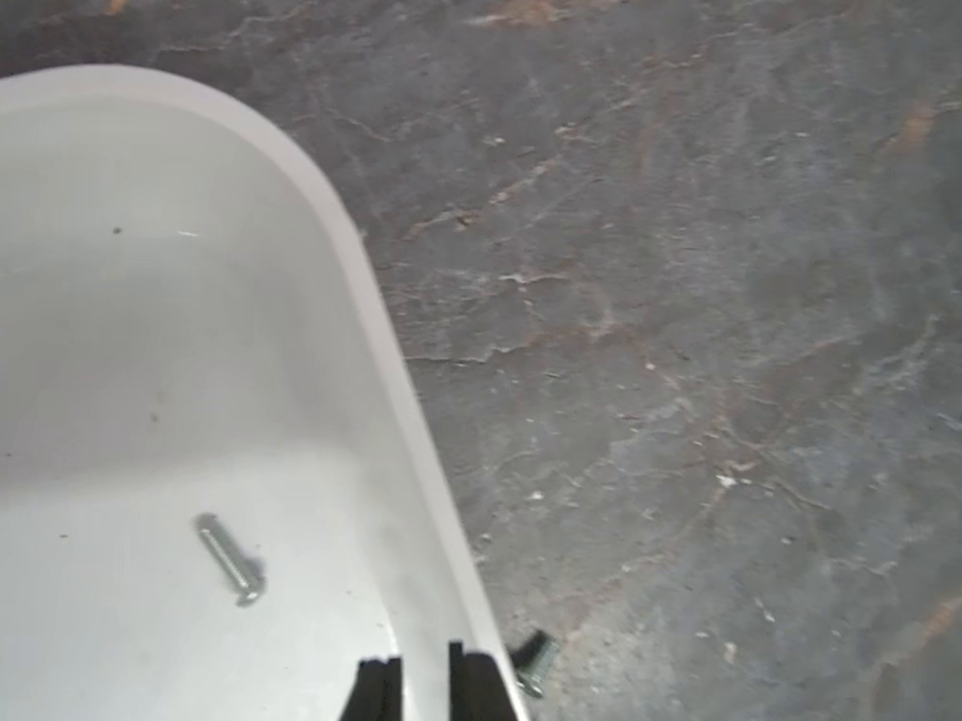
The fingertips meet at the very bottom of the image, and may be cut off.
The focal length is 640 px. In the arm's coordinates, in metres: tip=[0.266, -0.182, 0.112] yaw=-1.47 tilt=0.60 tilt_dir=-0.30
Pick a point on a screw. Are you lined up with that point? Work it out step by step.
Screw: pixel (244, 573)
Where the gripper would land if it went straight down: (331, 546)
Offset right in the picture ≈ -0.025 m
Offset up in the picture ≈ -0.006 m
Picture right, in the arm's axes = (cos(yaw), sin(yaw)) = (cos(-1.47), sin(-1.47)) = (0.101, -0.995)
Picture up, in the arm's axes = (-sin(yaw), cos(yaw)) = (0.995, 0.101)
Move = offset right × picture right + offset up × picture up = -0.025 × (0.101, -0.995) + (-0.006) × (0.995, 0.101) = (-0.008, 0.024) m
Goal = tip + move = (0.266, -0.182) + (-0.008, 0.024) = (0.258, -0.158) m
Distance to move = √((-0.008)² + 0.024²) = 0.025 m
Lined up (within 0.02 m)? 0.025 ≥ 0.02, so no
